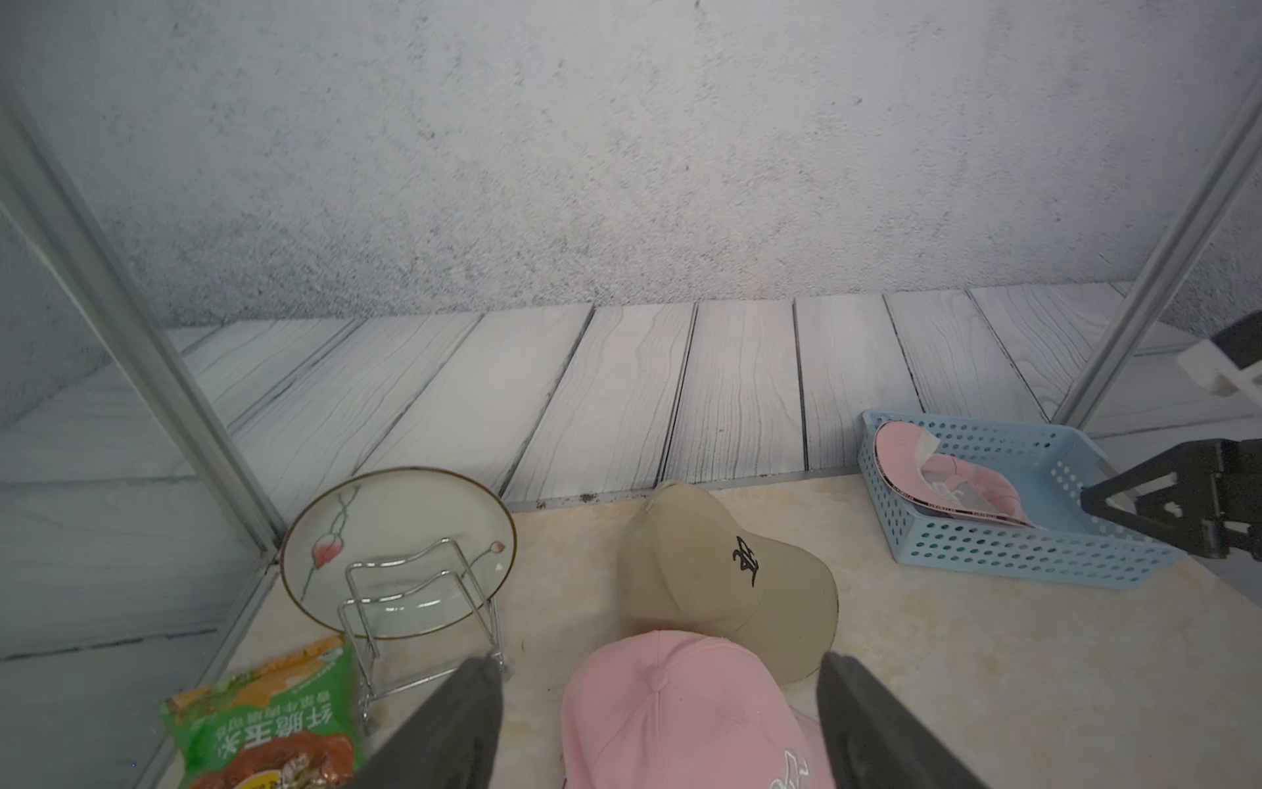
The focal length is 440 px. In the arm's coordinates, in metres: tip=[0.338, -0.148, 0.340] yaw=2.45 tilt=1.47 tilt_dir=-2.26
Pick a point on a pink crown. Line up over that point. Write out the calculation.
Pink crown: at (683, 709)
Spot straight below the gripper: below the picture
Error right in the picture ≈ 0.032 m
Error up in the picture ≈ 0.099 m
Picture right, in the arm's axes = (cos(yaw), sin(yaw)) = (cos(2.45), sin(2.45)) = (-0.770, 0.638)
Picture up, in the arm's axes = (-sin(yaw), cos(yaw)) = (-0.638, -0.770)
Move = error right · picture right + error up · picture up = 0.032 · (-0.770, 0.638) + 0.099 · (-0.638, -0.770) = (-0.088, -0.056) m
Target = tip + move = (0.338, -0.148) + (-0.088, -0.056) = (0.250, -0.204) m
Length of the move = √((-0.088)² + (-0.056)²) = 0.104 m
Already lined up (within 0.02 m)? 0.104 ≥ 0.02, so no
